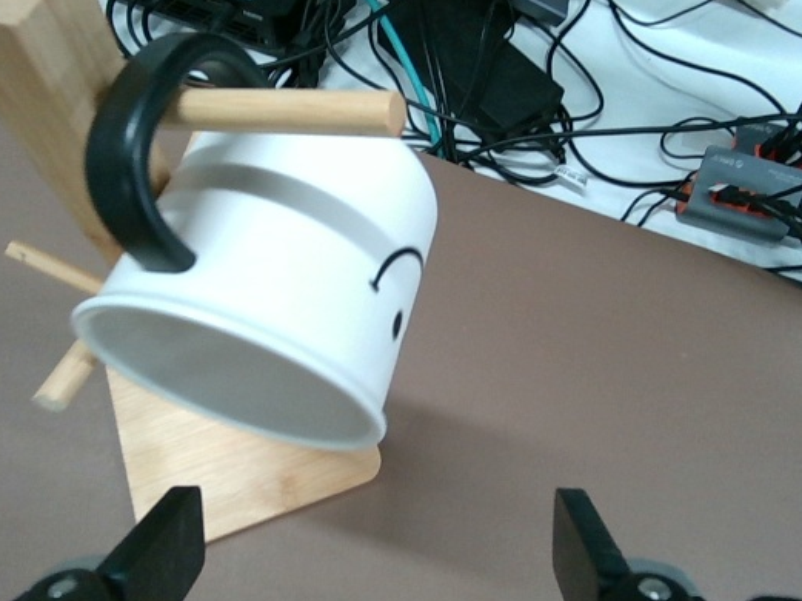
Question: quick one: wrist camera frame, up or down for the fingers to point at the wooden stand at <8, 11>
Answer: up

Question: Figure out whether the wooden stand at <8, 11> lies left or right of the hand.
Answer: left

